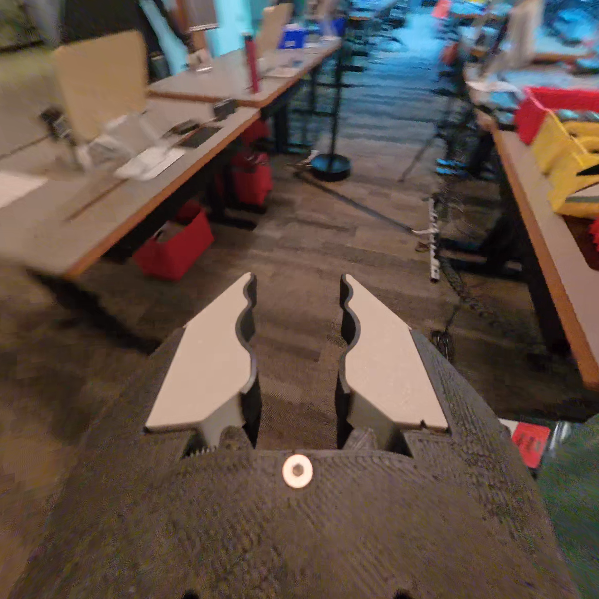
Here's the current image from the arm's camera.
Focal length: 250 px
Query: Pick the nearer of point (x=381, y=211) and point (x=37, y=430).
(A) point (x=381, y=211)
(B) point (x=37, y=430)
Result: B
Query: Could you tell me how far apart point (x=358, y=87) and point (x=112, y=127) really are?
(A) 14.7 feet
(B) 7.7 feet
(C) 4.0 feet
Result: A
Query: Tell me how far into the scene point (x=112, y=127) sits, measured from the camera.
(A) 7.5 feet
(B) 2.8 feet
(C) 12.3 feet
(D) 4.6 feet
Result: B
Query: does point (x=358, y=87) sit closer to the lens than point (x=15, y=372) does
(A) Yes
(B) No
Result: B
Query: What is the distance between the camera and point (x=58, y=409)?
(A) 1.8 feet
(B) 7.1 feet
(C) 3.6 feet
Result: C
Query: Give the 3D distance separating point (x=493, y=292) and point (x=381, y=211).
(A) 4.7 feet
(B) 2.1 feet
(C) 1.4 feet
(D) 3.1 feet
Result: D
